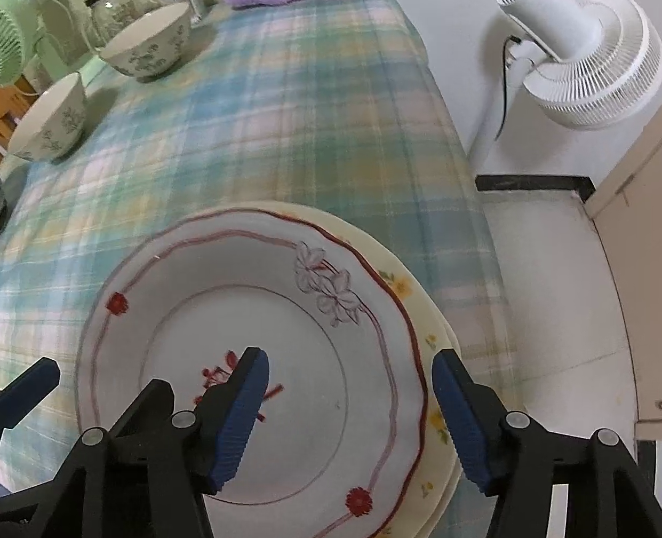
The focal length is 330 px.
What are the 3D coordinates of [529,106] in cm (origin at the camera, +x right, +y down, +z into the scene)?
(49.4, -41.3, 64.2)

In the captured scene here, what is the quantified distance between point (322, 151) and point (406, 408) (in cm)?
18.5

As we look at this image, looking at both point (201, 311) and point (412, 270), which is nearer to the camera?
point (201, 311)

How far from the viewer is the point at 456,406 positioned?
0.087 metres

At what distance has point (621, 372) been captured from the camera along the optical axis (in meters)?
0.725

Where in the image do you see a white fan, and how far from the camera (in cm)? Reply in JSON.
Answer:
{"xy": [581, 49], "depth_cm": 28.9}

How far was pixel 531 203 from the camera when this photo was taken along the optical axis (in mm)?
984

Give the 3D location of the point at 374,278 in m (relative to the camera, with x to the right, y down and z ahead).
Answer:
(0.018, 0.004, 0.138)

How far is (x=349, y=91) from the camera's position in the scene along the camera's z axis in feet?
0.848

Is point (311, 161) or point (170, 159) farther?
point (170, 159)

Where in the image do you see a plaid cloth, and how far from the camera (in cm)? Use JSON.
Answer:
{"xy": [271, 119], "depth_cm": 25.4}

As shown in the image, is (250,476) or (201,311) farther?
(201,311)

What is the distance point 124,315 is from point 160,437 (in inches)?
4.40

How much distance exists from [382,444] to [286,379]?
0.181ft

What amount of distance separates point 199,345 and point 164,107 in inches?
10.57

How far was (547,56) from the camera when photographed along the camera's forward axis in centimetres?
35.1

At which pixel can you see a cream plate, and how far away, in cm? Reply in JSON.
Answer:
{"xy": [431, 326], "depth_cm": 13.3}

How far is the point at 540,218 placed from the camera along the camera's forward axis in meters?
0.961

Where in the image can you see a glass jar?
(112, 9)

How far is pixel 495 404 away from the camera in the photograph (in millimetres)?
77

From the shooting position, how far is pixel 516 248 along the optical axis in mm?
935
